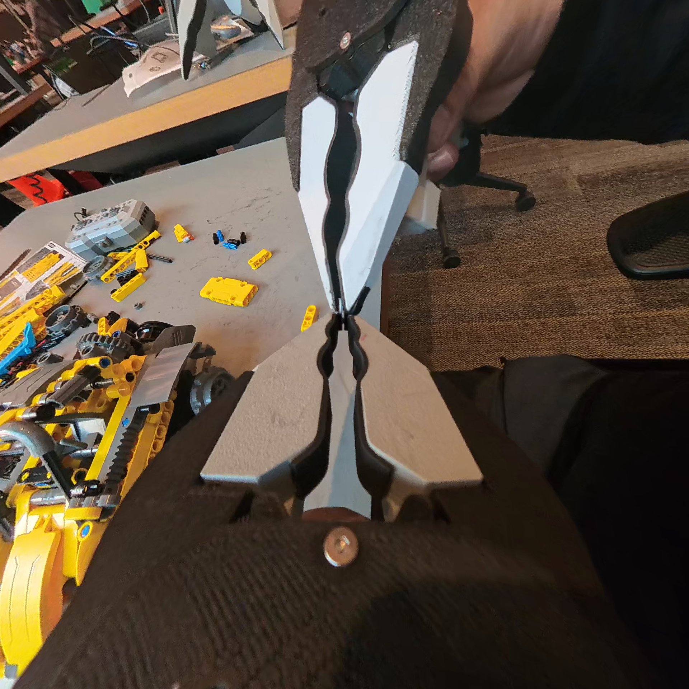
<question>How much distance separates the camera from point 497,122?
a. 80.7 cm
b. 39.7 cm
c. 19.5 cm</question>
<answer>c.</answer>
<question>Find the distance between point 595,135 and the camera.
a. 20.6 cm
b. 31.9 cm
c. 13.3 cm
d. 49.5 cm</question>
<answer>a.</answer>
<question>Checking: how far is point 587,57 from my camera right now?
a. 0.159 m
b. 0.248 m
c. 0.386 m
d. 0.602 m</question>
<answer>a.</answer>
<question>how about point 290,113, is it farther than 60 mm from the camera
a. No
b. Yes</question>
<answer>b.</answer>
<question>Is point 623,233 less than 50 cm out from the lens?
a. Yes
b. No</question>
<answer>a.</answer>
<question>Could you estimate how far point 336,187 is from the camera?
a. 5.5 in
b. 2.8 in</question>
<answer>a.</answer>
